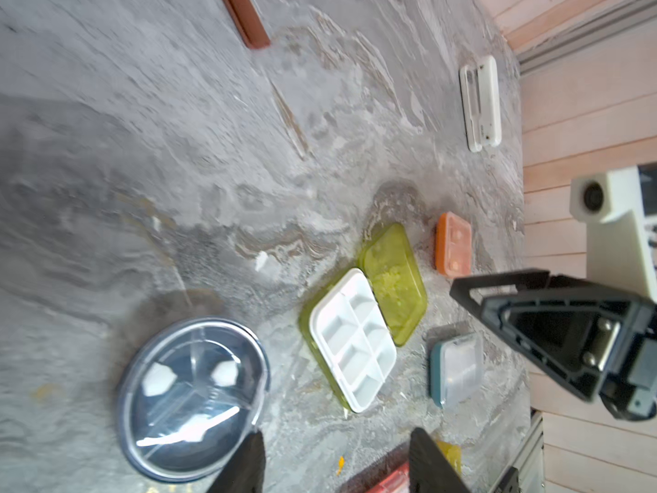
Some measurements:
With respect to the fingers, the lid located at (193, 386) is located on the left.
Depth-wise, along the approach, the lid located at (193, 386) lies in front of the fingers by 2.1 in.
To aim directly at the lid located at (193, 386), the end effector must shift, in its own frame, down.
